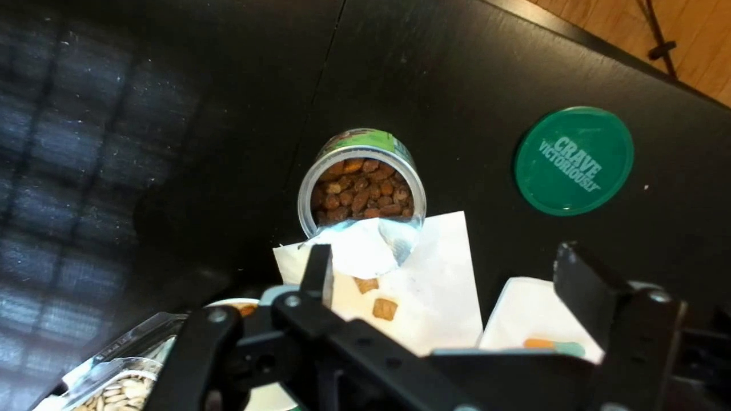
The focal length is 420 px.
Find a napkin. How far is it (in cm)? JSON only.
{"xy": [445, 310], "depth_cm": 38.1}
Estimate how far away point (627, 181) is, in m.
0.333
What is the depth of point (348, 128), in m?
0.324
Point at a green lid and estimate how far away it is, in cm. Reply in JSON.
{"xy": [574, 191], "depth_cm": 33.1}
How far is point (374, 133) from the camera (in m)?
0.300
